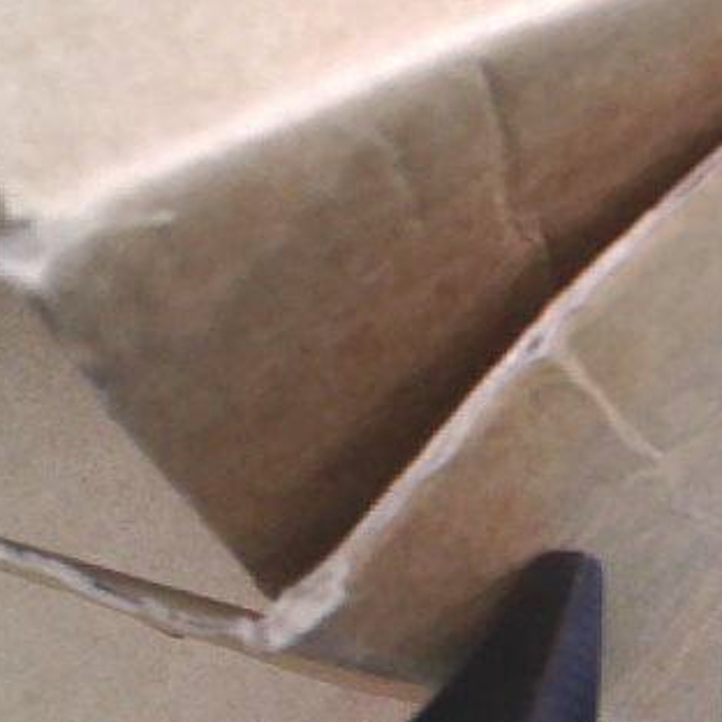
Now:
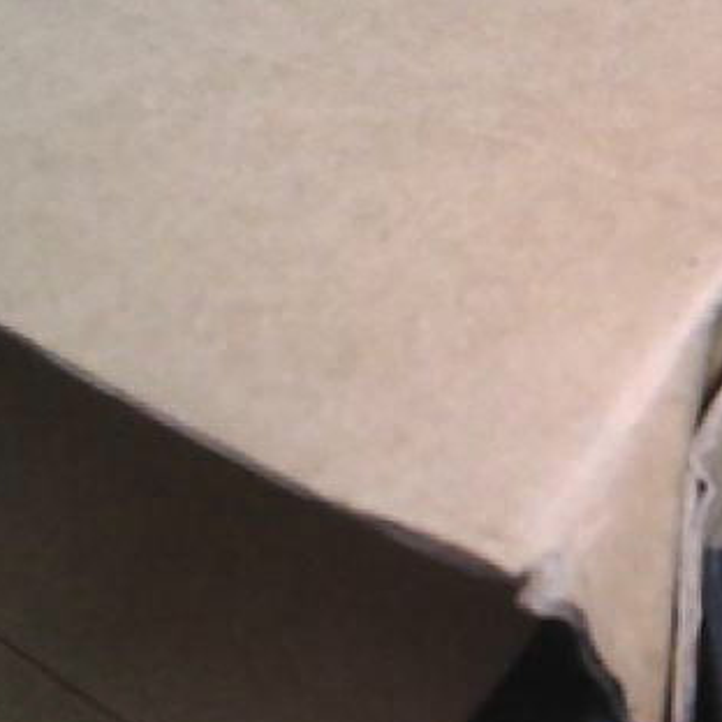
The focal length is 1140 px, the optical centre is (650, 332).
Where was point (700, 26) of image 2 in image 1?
out of view
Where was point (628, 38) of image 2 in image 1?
out of view
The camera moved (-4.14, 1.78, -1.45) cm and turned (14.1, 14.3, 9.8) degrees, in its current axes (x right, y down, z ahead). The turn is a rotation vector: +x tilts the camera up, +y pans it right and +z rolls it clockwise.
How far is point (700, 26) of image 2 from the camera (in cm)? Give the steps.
Same point in image 1: out of view, so can't triangulate
Depth by eye ≈ 14.8 cm
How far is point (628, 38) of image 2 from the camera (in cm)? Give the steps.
Same point in image 1: out of view, so can't triangulate
Depth by eye ≈ 14.5 cm
